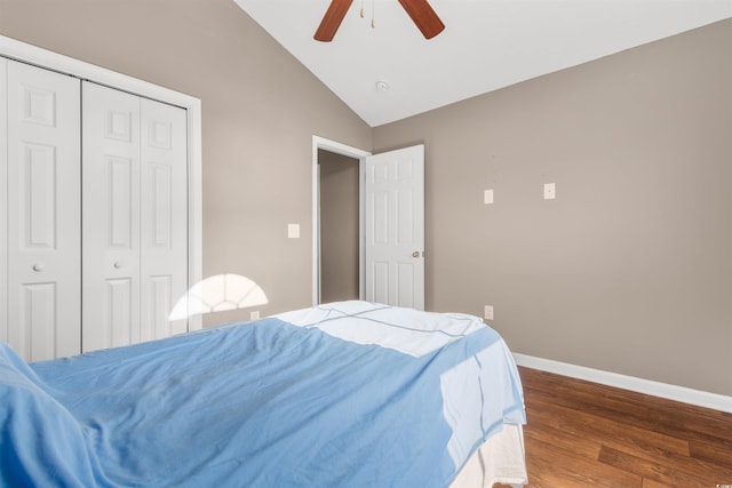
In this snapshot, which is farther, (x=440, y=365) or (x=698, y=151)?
(x=698, y=151)

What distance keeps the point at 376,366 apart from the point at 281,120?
2593 mm

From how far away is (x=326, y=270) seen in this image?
4.49 metres

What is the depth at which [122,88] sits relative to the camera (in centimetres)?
214

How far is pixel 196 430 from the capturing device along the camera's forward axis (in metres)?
0.72

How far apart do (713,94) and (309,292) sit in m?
3.26

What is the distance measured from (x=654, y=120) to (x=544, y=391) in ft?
6.59

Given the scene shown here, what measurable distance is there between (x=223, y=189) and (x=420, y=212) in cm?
183

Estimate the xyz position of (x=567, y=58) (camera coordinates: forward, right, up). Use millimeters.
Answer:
(2566, 1539, 1412)

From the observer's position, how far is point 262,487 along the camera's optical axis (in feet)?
1.98

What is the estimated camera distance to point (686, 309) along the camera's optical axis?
2.19m

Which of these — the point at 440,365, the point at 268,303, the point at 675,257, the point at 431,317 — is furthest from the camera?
the point at 268,303

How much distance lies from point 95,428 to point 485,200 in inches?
117

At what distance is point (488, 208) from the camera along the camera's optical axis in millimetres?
3041

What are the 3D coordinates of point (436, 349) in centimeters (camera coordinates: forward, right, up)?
(115, 24, -36)

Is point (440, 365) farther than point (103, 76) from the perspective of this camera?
No

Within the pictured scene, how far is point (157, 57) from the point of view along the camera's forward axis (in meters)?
2.27

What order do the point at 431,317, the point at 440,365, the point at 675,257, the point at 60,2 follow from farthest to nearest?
the point at 675,257 > the point at 60,2 > the point at 431,317 > the point at 440,365

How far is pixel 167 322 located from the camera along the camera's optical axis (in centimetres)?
235

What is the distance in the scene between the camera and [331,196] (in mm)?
4461

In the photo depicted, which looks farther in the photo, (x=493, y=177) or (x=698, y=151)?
(x=493, y=177)

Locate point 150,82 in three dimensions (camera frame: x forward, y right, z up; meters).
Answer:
(2.23, -1.43, 1.07)

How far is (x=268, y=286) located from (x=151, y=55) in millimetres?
1842
